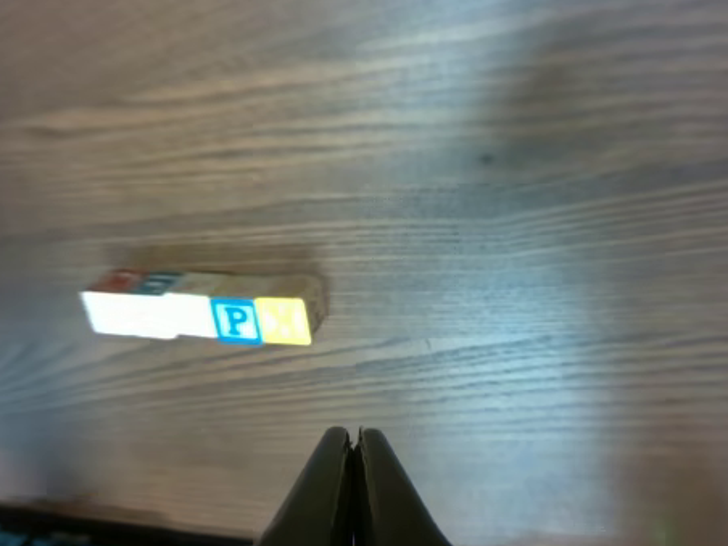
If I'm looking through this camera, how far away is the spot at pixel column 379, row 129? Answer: Around 25.9cm.
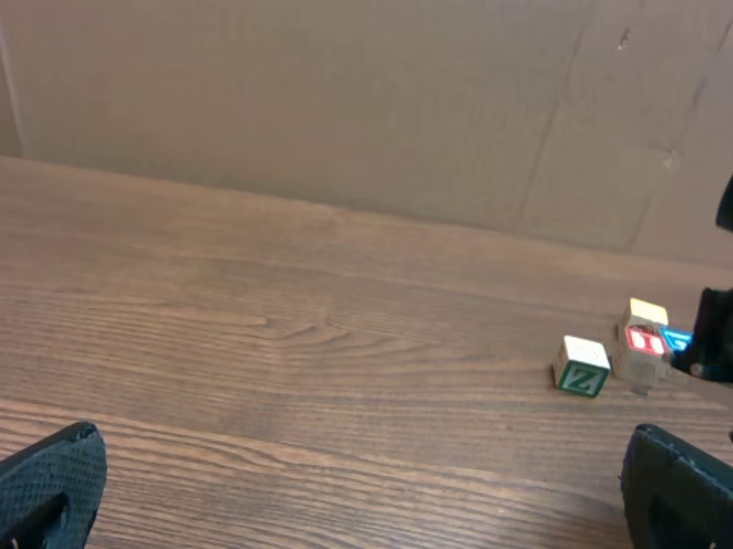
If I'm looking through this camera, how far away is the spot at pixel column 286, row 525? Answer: Around 25.5cm.
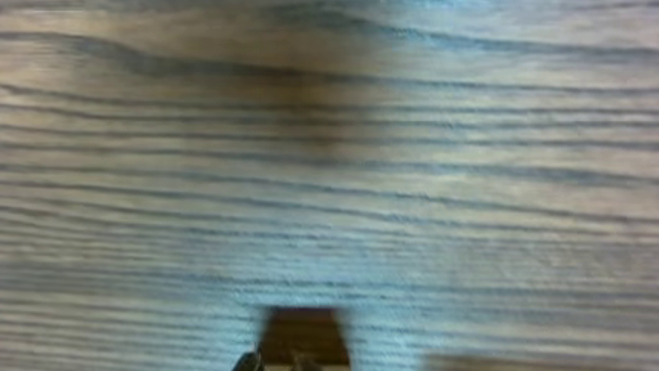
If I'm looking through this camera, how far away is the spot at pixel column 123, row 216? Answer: Around 13.8cm.
